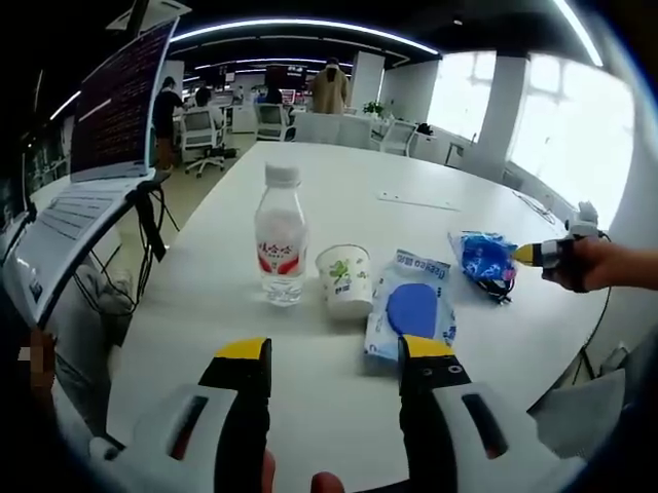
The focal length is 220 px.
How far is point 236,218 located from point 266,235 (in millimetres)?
252

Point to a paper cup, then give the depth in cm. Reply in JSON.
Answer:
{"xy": [344, 277], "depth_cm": 24.3}

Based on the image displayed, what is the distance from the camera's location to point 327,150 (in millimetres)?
922

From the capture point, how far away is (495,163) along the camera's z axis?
88.13 inches

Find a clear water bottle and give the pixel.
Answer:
(281, 239)

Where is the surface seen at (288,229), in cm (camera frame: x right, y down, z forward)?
(-4.3, -1.4, 19.4)

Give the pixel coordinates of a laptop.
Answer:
[87,169]

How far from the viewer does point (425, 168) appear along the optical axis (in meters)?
0.963

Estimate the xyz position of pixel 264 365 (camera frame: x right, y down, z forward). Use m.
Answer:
(-0.033, 0.055, 0.085)

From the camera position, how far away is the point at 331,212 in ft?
1.531

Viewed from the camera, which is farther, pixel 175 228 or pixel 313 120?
pixel 175 228

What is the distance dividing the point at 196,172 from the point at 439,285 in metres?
3.134

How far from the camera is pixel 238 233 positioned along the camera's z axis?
36.3 centimetres

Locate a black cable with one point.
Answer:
(498, 290)

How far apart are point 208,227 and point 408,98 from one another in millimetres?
5823

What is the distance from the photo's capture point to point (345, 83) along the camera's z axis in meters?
2.173

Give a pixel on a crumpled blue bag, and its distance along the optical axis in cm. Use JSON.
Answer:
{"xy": [483, 255], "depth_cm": 29.8}

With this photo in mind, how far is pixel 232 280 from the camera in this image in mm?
280

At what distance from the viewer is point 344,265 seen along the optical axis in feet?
0.831

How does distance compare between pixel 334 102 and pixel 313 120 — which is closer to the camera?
pixel 313 120

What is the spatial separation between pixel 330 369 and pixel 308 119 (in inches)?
45.92

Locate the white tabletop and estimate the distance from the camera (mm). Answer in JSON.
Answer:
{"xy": [432, 221], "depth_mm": 513}

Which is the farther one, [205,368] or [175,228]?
[175,228]
